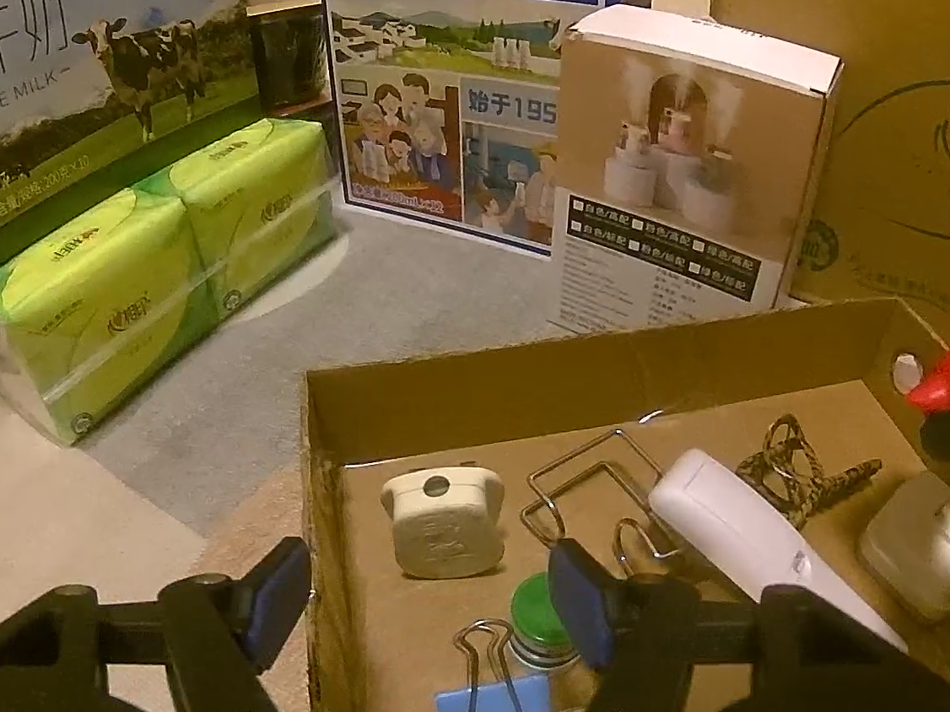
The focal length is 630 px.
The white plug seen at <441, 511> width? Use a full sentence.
From the image, the width of the white plug seen at <441, 511> is estimated at 3.9 cm.

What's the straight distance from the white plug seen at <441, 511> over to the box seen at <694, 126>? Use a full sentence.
The direct distance between the white plug seen at <441, 511> and the box seen at <694, 126> works out to 20.3 cm.

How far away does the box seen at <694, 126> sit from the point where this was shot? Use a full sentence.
Measured from the camera, the box seen at <694, 126> is 25.1 cm away.

